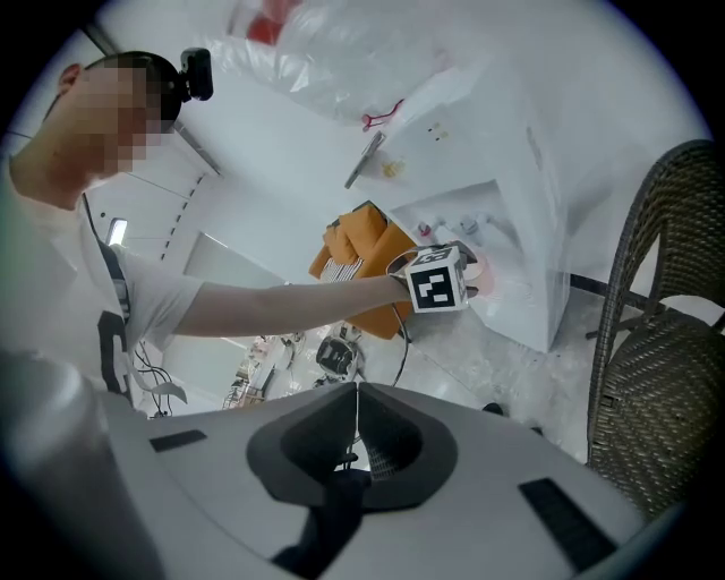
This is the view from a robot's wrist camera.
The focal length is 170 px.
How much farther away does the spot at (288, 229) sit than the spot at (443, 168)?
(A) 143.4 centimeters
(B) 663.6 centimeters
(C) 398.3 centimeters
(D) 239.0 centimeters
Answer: (D)
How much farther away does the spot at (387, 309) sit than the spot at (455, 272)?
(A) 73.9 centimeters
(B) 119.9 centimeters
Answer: (A)
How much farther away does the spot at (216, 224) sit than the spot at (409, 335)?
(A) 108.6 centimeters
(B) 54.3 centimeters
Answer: (A)
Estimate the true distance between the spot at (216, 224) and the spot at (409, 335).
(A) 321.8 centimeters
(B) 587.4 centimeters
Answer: (A)
